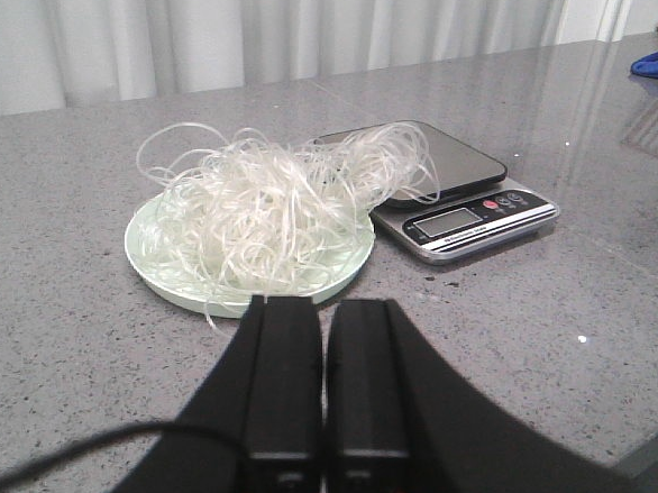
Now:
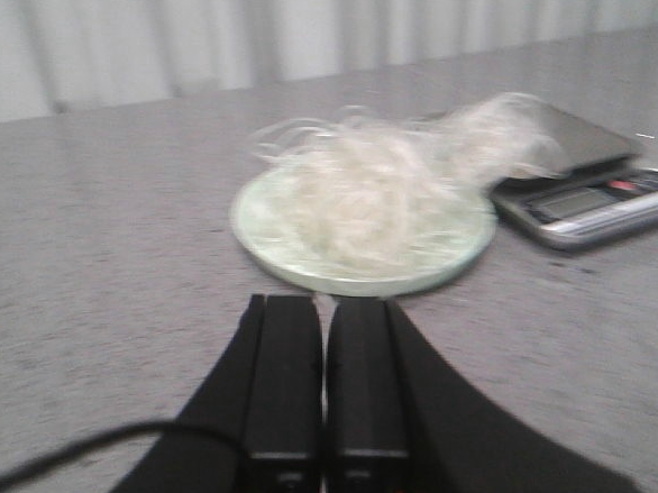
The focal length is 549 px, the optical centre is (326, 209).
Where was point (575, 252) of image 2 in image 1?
[445, 266]
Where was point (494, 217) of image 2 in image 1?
[374, 235]
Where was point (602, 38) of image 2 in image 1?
[490, 59]
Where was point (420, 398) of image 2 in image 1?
on the gripper
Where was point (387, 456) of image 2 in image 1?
on the gripper
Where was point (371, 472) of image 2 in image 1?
on the gripper
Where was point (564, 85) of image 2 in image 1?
[452, 105]
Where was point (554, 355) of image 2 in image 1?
hidden
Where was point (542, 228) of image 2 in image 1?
[419, 247]
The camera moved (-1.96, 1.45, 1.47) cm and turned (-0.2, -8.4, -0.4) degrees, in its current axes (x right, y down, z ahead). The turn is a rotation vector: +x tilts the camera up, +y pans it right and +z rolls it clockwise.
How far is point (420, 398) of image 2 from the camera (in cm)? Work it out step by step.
Same point in image 1: it moves with the camera, so can't triangulate
Depth by eye ≈ 7.8 cm
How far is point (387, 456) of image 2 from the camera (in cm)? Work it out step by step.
Same point in image 1: it moves with the camera, so can't triangulate
Depth by eye ≈ 7.6 cm
